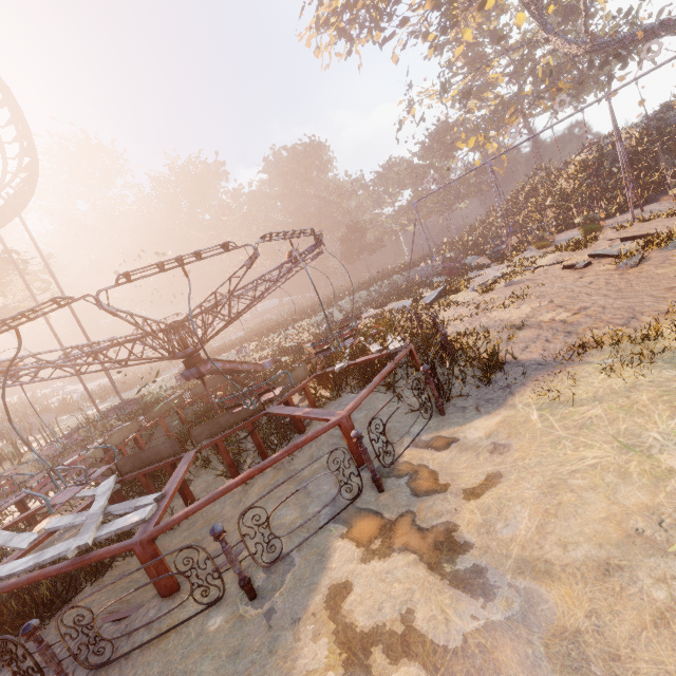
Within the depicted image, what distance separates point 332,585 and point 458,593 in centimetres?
135

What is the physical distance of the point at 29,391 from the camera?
149ft

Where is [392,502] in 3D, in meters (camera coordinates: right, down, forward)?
(0.72, 2.17, 4.46)

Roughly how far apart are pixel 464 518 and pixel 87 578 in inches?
261

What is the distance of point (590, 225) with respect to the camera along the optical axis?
1738 centimetres

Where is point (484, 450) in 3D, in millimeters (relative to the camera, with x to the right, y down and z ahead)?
(2027, 1559, 4684)

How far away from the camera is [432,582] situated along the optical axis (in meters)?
3.21

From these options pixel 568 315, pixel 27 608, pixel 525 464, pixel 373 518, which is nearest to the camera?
pixel 525 464

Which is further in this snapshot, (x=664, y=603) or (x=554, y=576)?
(x=554, y=576)

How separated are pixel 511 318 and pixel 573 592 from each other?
7.21 m

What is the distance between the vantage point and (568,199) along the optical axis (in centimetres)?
2348

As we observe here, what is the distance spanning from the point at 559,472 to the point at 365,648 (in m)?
2.60

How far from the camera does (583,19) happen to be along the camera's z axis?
22.5m

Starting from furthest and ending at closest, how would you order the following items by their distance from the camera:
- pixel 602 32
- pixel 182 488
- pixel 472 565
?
pixel 602 32 → pixel 182 488 → pixel 472 565

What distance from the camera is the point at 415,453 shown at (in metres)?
5.29

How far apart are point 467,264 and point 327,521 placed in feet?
86.3

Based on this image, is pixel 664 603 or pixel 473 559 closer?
pixel 664 603

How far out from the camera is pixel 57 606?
513 centimetres

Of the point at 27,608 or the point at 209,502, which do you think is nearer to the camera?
the point at 209,502

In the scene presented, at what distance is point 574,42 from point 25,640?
37.4 m

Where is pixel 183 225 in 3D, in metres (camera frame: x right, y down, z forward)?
(-28.60, -20.79, 62.47)

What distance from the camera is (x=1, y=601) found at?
5660mm

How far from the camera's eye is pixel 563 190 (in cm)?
2450
